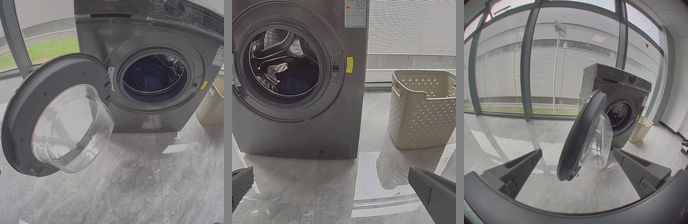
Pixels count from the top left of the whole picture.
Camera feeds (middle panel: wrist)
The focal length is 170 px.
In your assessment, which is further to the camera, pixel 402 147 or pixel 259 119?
pixel 402 147

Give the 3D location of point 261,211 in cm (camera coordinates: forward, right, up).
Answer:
(56.5, -30.4, -39.8)

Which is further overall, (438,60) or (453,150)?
(438,60)

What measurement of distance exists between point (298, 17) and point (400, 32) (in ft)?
3.274

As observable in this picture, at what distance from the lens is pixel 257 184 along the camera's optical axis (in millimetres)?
660

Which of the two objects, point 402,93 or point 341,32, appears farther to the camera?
point 402,93

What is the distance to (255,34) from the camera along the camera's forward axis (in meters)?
0.453

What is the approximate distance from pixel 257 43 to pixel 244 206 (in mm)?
633

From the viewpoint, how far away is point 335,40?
0.486 meters

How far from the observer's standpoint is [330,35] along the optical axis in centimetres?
47.8

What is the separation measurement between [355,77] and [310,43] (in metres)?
0.186

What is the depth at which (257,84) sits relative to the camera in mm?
587

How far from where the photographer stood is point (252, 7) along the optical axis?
40.2 cm

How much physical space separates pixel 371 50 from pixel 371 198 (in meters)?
1.018

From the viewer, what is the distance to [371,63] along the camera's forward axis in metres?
1.309

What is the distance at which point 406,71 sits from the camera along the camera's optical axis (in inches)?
34.58

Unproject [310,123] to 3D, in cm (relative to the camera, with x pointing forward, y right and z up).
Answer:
(66.6, -13.4, -4.7)
